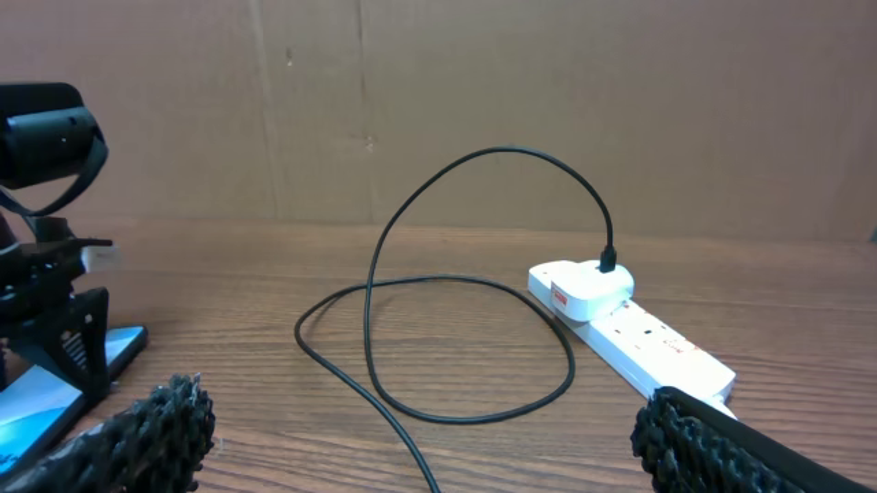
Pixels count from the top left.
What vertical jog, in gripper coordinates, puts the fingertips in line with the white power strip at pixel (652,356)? The TCP, moving up or down in the tool frame to center on the white power strip at pixel (652,356), needs to go 15 cm down.
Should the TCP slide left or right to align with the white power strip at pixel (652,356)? To bring the tool in line with the white power strip at pixel (652,356), nudge it right.
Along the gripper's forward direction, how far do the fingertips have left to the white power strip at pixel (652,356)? Counting only the direction the gripper points, the white power strip at pixel (652,356) is ahead of the jaw tips by 20 cm.
